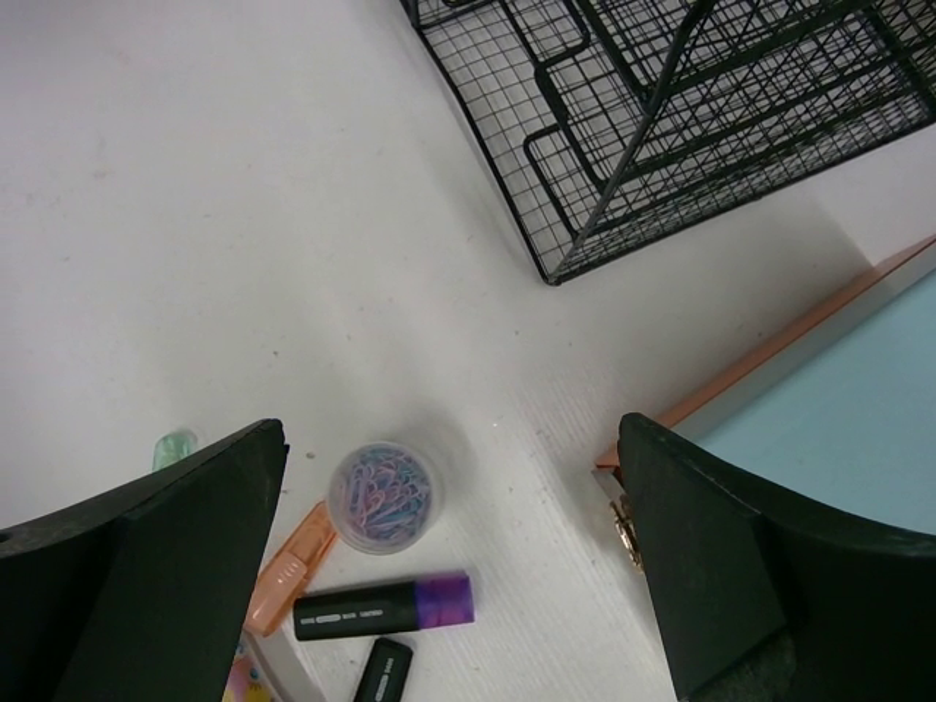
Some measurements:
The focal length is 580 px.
Prompt: What's the overall length of the black-and-purple highlighter?
[A] 9.0 inches
[B] 4.2 inches
[C] 2.0 inches
Response: B

Prompt: From this photo, how wide is the black-and-purple highlighter?
[A] 1.1 inches
[B] 2.8 inches
[C] 1.8 inches
[D] 0.7 inches
Response: A

Prompt: What's the depth of the teal-topped box in this frame?
[A] 2.1 inches
[B] 16.9 inches
[C] 8.4 inches
[D] 4.2 inches
Response: C

